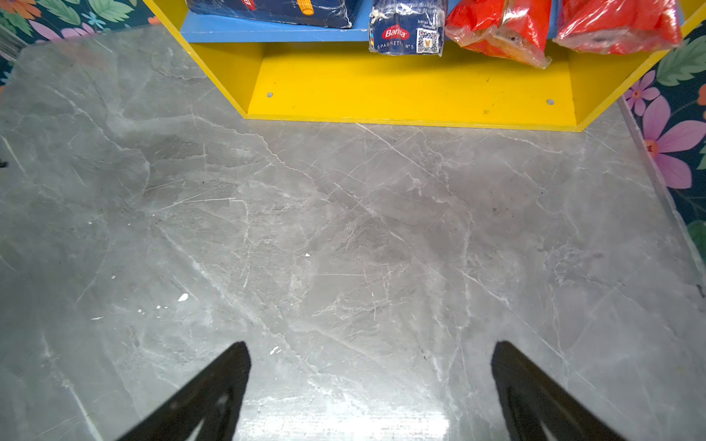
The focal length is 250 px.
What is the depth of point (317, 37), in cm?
25.8
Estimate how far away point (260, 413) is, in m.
0.284
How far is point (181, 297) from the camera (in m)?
0.334
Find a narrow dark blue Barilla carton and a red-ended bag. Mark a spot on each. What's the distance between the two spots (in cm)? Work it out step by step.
Narrow dark blue Barilla carton: at (405, 22), depth ~ 19.7 cm
Red-ended bag: at (498, 28), depth ~ 18.2 cm
Gap in the image plane ~ 6.8 cm
Depth gap = 19.7 - 18.2 = 1.5 cm
Straight-line distance = sqrt(gap in the image plane**2 + depth gap**2) = sqrt(6.8**2 + 1.5**2) = 7.0 cm
